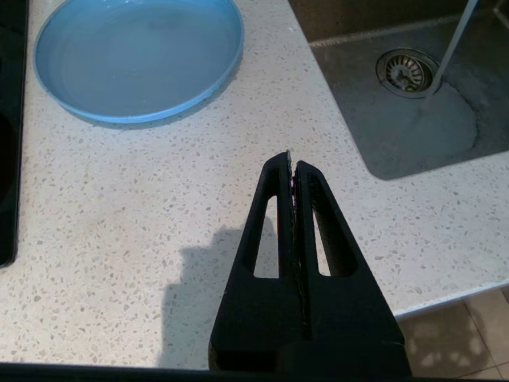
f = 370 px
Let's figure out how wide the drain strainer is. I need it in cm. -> 10.1 cm
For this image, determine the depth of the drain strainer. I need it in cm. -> 65.4 cm
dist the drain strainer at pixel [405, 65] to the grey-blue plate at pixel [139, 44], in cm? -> 48.3 cm
